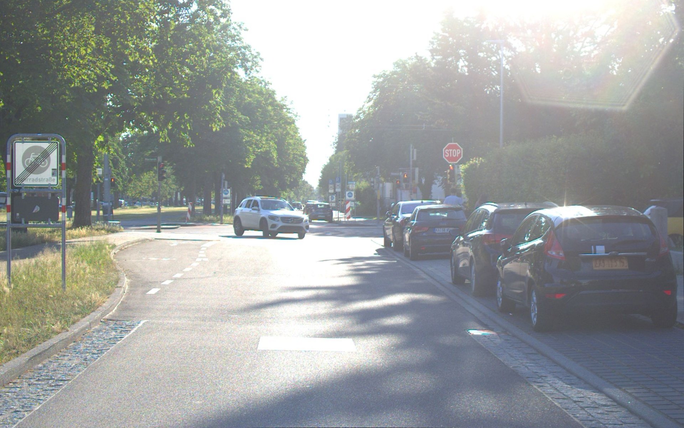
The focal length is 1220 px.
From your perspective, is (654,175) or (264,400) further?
(654,175)

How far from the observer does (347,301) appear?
19086mm

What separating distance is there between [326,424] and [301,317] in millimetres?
7861

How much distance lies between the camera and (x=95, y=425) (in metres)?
8.45

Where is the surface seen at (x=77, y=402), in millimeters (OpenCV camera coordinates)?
(-1990, 1451, 9252)

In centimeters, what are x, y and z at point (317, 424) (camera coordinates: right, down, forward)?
(-16, 151, 866)

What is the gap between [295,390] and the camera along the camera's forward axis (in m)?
10.1

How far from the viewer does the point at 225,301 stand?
18.7 meters

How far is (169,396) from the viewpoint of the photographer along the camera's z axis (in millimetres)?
9720

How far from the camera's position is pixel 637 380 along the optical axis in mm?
10987

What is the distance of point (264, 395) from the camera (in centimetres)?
979

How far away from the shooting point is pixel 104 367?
11260 millimetres

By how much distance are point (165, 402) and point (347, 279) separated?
14.7 meters

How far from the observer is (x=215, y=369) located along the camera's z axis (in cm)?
1126

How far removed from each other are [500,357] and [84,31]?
49.4 ft

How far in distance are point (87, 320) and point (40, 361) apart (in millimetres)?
3441

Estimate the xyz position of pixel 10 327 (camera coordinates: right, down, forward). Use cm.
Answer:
(-352, 125, 1305)

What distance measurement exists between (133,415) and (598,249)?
267 inches

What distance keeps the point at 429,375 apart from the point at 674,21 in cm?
2444

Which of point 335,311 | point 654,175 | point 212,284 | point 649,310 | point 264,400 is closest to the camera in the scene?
point 264,400

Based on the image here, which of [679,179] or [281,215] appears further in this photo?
[281,215]

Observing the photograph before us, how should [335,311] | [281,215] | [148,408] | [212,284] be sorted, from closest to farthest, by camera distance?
[148,408]
[335,311]
[212,284]
[281,215]

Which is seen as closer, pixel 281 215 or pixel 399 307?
pixel 399 307
